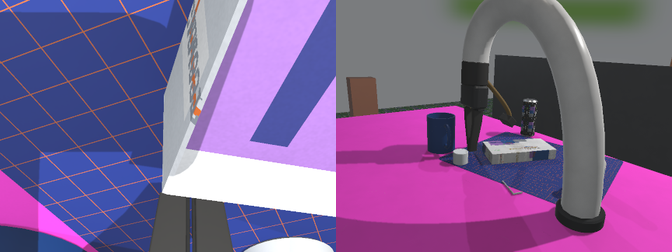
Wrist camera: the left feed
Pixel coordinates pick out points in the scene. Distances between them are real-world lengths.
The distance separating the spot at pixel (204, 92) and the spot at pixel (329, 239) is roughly 12.2 centimetres.
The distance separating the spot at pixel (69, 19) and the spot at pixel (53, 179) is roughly 6.0 centimetres.
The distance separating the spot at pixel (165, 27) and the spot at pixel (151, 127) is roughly 3.2 centimetres.
